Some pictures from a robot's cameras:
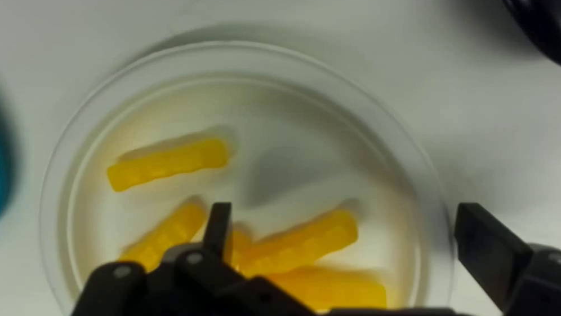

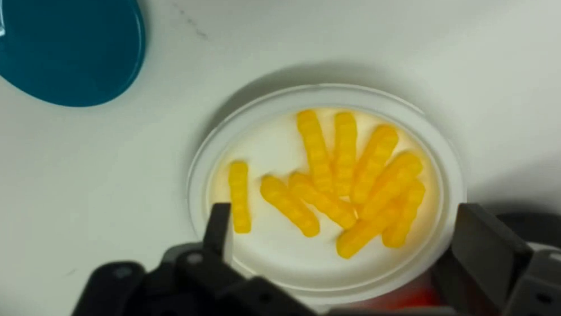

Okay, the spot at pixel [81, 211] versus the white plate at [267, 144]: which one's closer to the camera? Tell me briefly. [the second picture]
the white plate at [267, 144]

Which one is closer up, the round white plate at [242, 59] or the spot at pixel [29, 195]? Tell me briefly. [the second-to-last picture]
The round white plate at [242, 59], it seems.

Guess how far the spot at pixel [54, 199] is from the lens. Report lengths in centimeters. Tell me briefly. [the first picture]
18.0 cm from the camera.

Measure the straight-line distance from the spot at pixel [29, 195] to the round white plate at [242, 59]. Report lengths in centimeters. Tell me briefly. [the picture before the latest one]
Around 12.5 cm, point to point.

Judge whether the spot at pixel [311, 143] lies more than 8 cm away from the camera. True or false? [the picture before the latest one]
true

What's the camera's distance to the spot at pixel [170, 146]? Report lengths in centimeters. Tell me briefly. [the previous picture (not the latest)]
Close to 17.4 cm.

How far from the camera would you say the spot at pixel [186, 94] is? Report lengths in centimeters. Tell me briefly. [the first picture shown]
Close to 16.6 cm.

